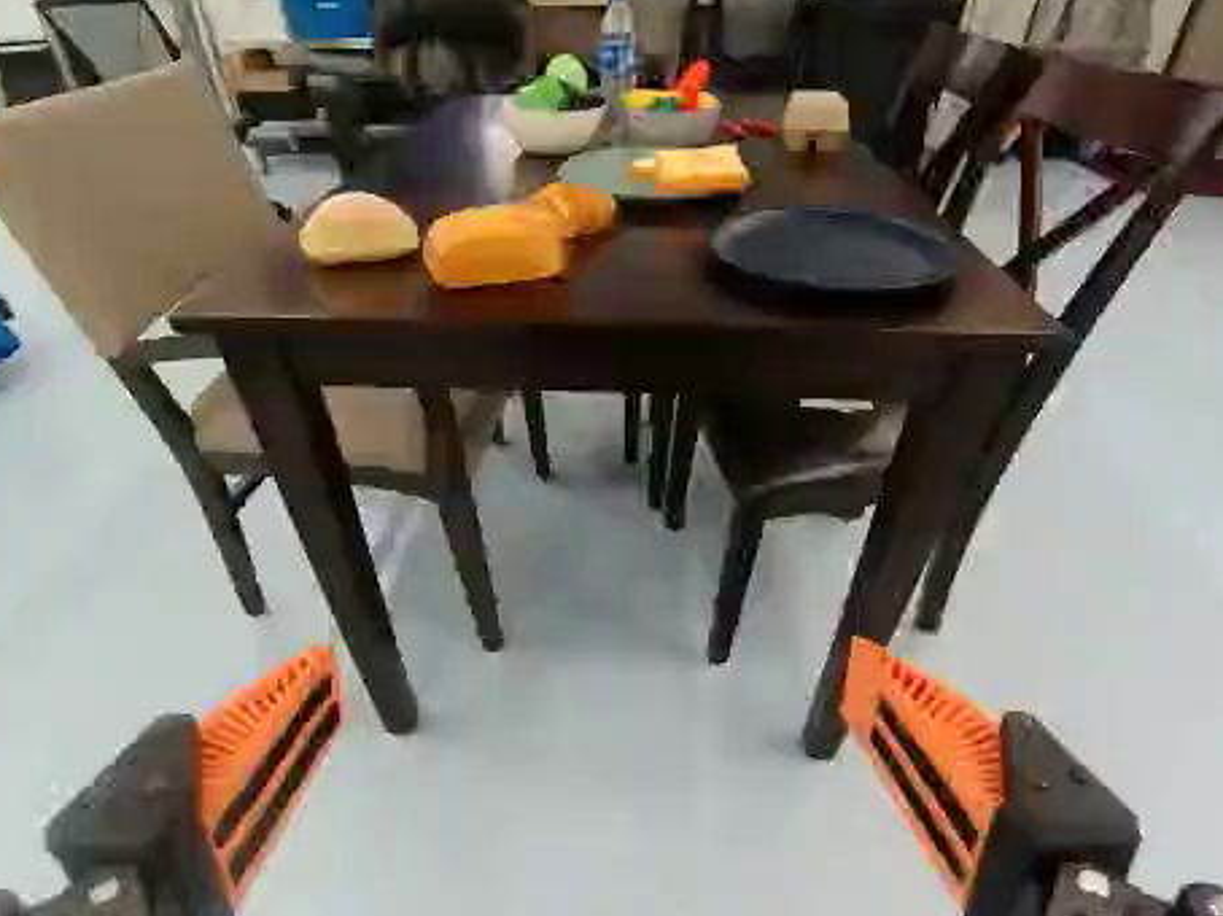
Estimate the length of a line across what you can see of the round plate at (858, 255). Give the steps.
Physical size ≈ 24.4 cm
Endpoints: (712, 255), (954, 255)
Size in the image = 954 - 712 = 242 px
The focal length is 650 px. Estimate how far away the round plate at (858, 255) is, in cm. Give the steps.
Depth = focal length * physical size / size in the image = 650 * 24.4 / 242 = 65.5 cm
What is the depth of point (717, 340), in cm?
54.7
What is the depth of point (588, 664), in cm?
112.0
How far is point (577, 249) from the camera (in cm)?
67.5
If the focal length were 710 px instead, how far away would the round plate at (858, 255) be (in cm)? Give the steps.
Depth = focal length * physical size / size in the image = 710 * 24.4 / 242 = 71.6 cm
